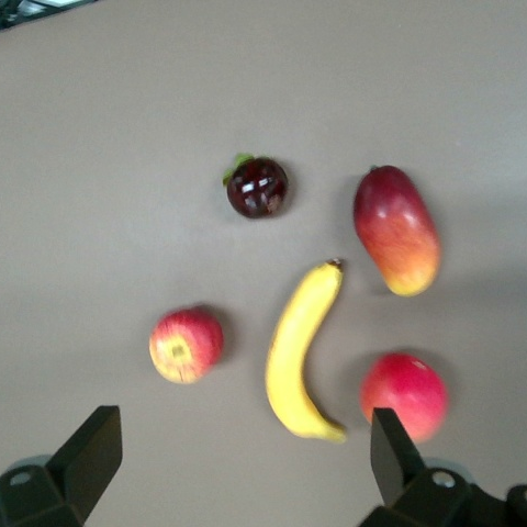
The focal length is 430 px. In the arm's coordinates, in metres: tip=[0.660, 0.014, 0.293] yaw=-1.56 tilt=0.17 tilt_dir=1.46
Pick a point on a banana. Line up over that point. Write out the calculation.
Banana: at (314, 296)
Spot straight below the gripper: (306, 314)
Error right in the image ≈ 0.008 m
Error up in the image ≈ 0.017 m
Image right, in the arm's axes = (cos(yaw), sin(yaw)) = (cos(-1.56), sin(-1.56)) = (0.011, -1.000)
Image up, in the arm's axes = (-sin(yaw), cos(yaw)) = (1.000, 0.011)
Move = error right × image right + error up × image up = 0.008 × (0.011, -1.000) + 0.017 × (1.000, 0.011) = (0.017, -0.008) m
Goal = tip + move = (0.660, 0.014) + (0.017, -0.008) = (0.677, 0.006) m
Length of the move = √(0.017² + (-0.008)²) = 0.019 m
Lined up already (within 0.02 m)? 0.019 < 0.02, so yes
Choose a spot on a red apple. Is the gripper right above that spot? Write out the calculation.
Red apple: at (187, 335)
Spot straight below the gripper: (306, 314)
Error right in the image ≈ -0.113 m
Error up in the image ≈ -0.017 m
Image right, in the arm's axes = (cos(yaw), sin(yaw)) = (cos(-1.56), sin(-1.56)) = (0.011, -1.000)
Image up, in the arm's axes = (-sin(yaw), cos(yaw)) = (1.000, 0.011)
Move = error right × image right + error up × image up = -0.113 × (0.011, -1.000) + (-0.017) × (1.000, 0.011) = (-0.018, 0.113) m
Goal = tip + move = (0.660, 0.014) + (-0.018, 0.113) = (0.642, 0.127) m
Length of the move = √((-0.018)² + 0.113²) = 0.114 m
Lined up (within 0.02 m)? 0.114 ≥ 0.02, so no
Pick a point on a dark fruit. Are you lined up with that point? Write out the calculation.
Dark fruit: at (258, 181)
Spot straight below the gripper: (306, 314)
Error right in the image ≈ -0.041 m
Error up in the image ≈ 0.127 m
Image right, in the arm's axes = (cos(yaw), sin(yaw)) = (cos(-1.56), sin(-1.56)) = (0.011, -1.000)
Image up, in the arm's axes = (-sin(yaw), cos(yaw)) = (1.000, 0.011)
Move = error right × image right + error up × image up = -0.041 × (0.011, -1.000) + 0.127 × (1.000, 0.011) = (0.127, 0.042) m
Goal = tip + move = (0.660, 0.014) + (0.127, 0.042) = (0.787, 0.056) m
Length of the move = √(0.127² + 0.042²) = 0.134 m
Lined up (within 0.02 m)? 0.134 ≥ 0.02, so no
